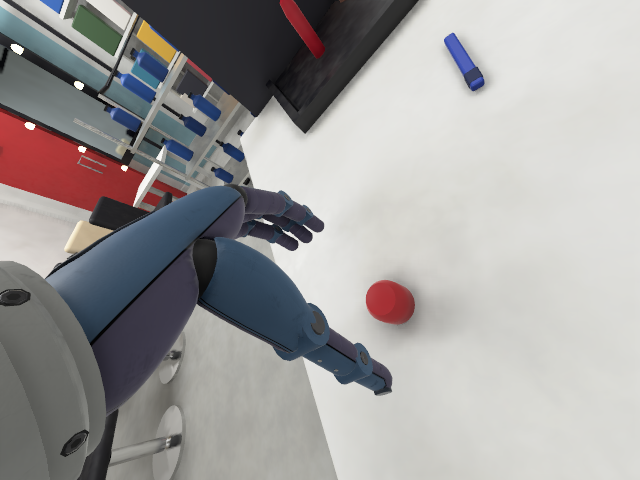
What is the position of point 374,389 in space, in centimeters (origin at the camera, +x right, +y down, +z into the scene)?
(3.2, 8.7, 13.2)

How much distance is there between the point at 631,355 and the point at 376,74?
0.471 meters

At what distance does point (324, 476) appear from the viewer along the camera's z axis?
0.973m

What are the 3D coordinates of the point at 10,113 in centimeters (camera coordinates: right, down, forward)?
(-355.3, -145.2, 258.6)

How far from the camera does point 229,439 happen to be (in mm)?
1394

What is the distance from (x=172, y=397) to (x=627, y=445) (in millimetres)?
2690

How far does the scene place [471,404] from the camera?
18.5 centimetres

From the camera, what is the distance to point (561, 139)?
0.676ft

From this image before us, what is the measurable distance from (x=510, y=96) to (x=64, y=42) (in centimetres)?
425.2

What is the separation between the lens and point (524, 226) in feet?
0.663

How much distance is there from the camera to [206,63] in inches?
23.73

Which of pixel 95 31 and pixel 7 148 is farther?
pixel 7 148

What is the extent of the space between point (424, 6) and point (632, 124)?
15.02 inches

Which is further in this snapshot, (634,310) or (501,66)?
(501,66)

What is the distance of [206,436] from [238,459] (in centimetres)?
39.4

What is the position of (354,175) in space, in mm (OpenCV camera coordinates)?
(55, -103, 360)

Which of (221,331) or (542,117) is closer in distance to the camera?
(542,117)

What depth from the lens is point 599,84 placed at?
202 mm

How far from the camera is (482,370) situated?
18.8 cm

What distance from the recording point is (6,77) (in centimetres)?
233.5

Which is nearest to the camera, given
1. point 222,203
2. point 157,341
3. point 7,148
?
point 157,341

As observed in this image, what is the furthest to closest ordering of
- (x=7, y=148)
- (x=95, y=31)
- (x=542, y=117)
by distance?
1. (x=7, y=148)
2. (x=95, y=31)
3. (x=542, y=117)

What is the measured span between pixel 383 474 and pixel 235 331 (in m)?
1.742
